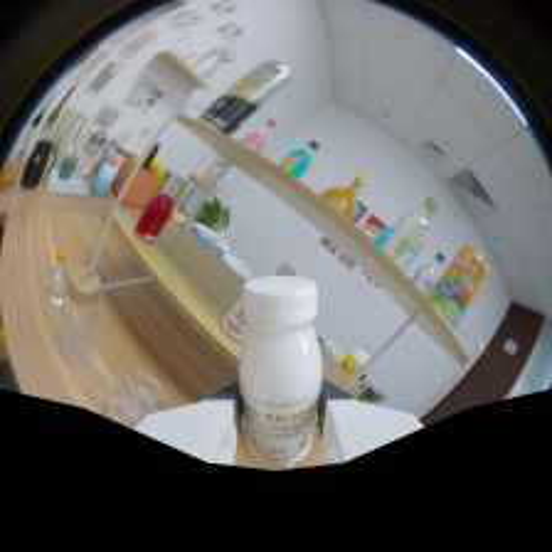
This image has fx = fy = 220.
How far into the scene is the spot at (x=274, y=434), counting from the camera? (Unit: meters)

0.092 meters

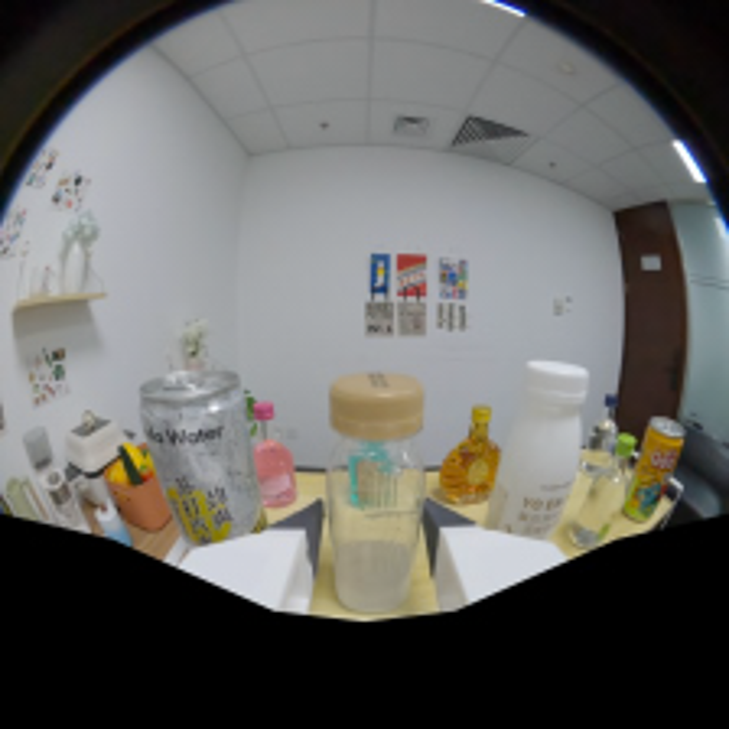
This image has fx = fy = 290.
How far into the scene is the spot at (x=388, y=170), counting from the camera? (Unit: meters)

1.717 meters

